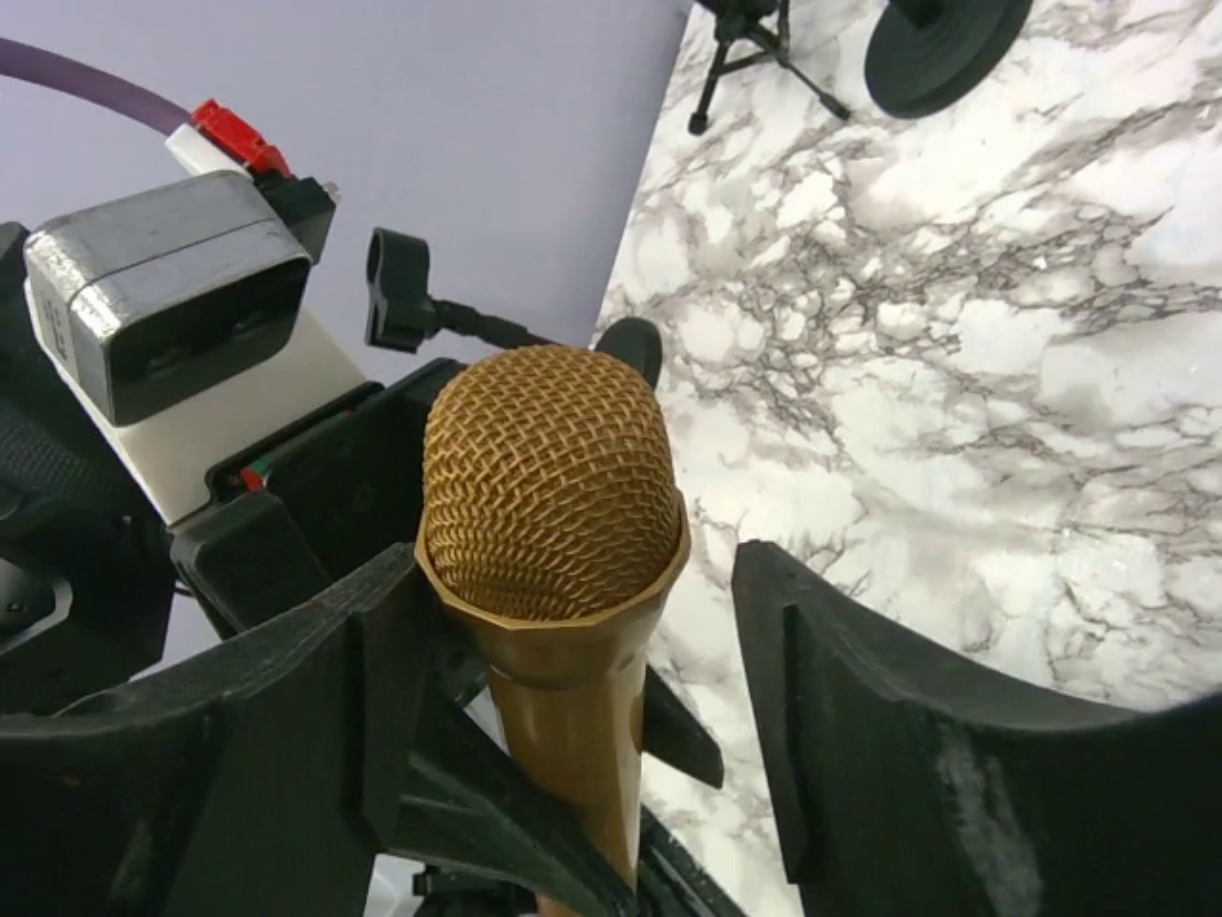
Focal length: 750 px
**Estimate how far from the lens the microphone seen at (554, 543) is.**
12 centimetres

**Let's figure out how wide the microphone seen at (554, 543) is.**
4 centimetres

